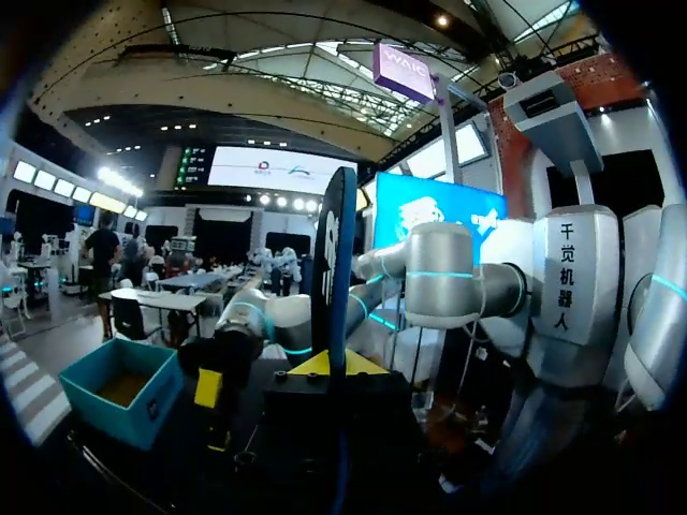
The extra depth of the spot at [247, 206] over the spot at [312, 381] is 5.89 m.
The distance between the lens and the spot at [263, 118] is 4.74 m.
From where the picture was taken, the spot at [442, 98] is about 1.69 m away.
